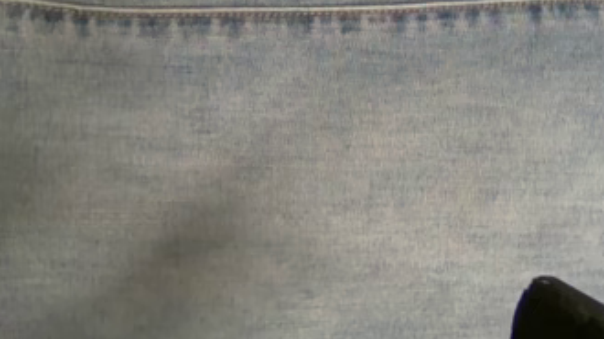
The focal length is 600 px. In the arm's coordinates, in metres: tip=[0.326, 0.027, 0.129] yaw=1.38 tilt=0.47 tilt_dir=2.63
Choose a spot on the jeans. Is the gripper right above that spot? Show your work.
Jeans: at (257, 165)
Spot straight below the gripper: (195, 168)
Offset right in the picture ≈ 0.024 m
Offset up in the picture ≈ 0.002 m
Picture right, in the arm's axes = (cos(yaw), sin(yaw)) = (cos(1.38), sin(1.38)) = (0.190, 0.982)
Picture up, in the arm's axes = (-sin(yaw), cos(yaw)) = (-0.982, 0.190)
Move = offset right × picture right + offset up × picture up = 0.024 × (0.190, 0.982) + 0.002 × (-0.982, 0.190) = (0.003, 0.024) m
New position = tip + move = (0.326, 0.027) + (0.003, 0.024) = (0.329, 0.051) m
Distance to move = √(0.003² + 0.024²) = 0.024 m
Lined up (within 0.02 m)? 0.024 ≥ 0.02, so no
